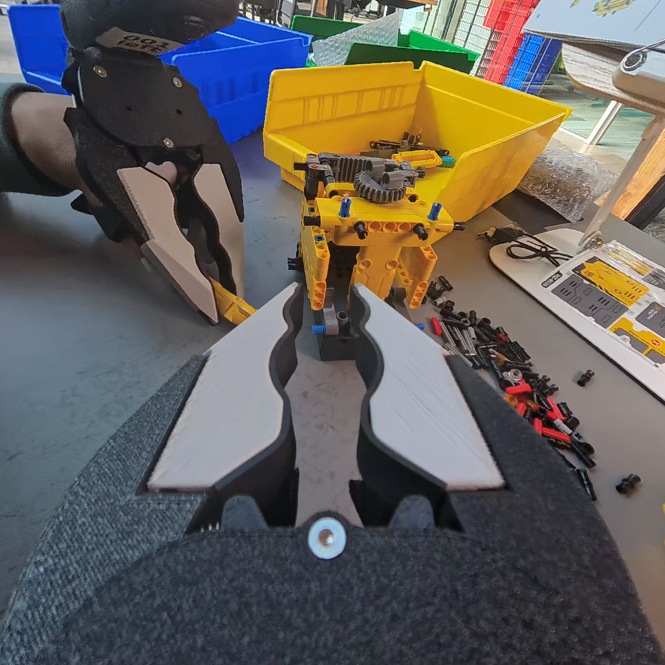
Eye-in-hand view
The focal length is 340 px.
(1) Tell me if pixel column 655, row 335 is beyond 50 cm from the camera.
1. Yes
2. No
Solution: 2
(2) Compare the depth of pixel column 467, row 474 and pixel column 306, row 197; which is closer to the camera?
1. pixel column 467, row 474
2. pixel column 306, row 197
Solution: 1
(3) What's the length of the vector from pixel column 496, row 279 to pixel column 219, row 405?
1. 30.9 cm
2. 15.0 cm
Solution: 1
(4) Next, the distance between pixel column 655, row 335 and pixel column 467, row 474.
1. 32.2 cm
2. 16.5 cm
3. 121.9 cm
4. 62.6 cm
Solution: 1
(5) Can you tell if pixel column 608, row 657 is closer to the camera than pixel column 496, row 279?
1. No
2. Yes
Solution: 2
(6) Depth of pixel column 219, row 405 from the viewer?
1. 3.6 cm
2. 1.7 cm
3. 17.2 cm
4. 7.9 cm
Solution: 4
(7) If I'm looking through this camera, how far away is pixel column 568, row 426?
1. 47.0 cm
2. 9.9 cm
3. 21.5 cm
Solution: 3
